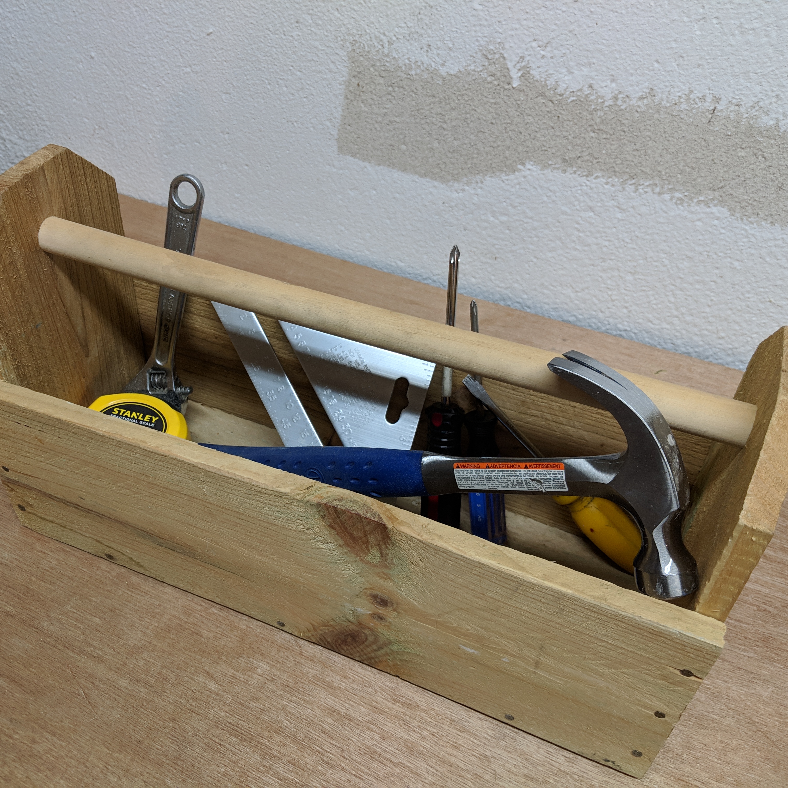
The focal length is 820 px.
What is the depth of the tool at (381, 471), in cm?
48.4
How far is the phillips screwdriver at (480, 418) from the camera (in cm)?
54.2
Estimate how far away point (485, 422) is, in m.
0.529
